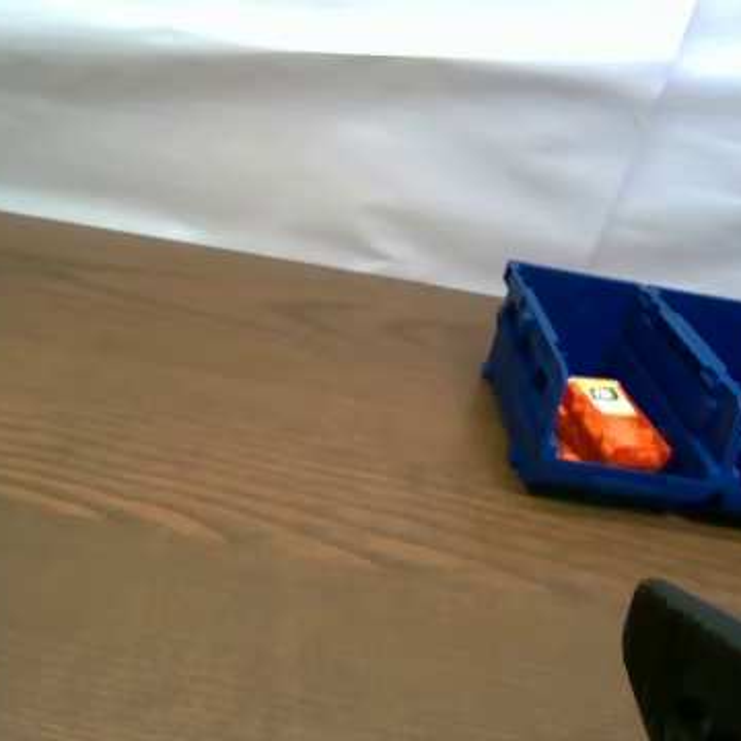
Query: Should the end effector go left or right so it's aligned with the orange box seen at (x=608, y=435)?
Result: right
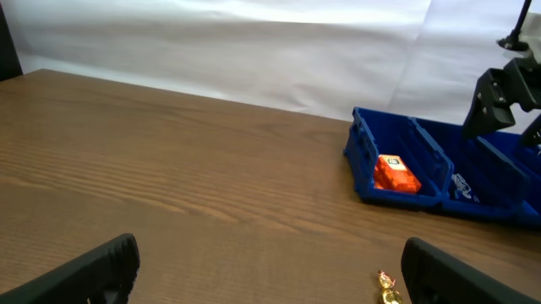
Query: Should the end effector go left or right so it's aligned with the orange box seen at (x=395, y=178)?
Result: right
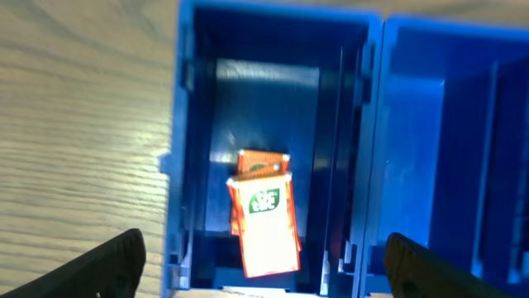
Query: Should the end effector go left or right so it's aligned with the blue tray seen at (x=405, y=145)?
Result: right
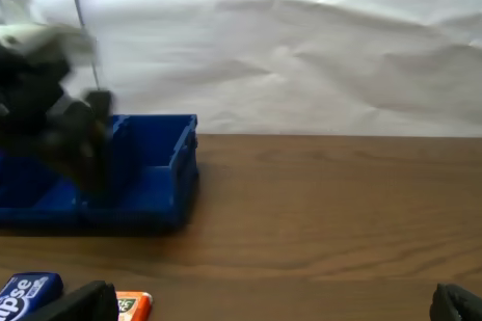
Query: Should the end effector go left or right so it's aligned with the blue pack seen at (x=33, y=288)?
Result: left
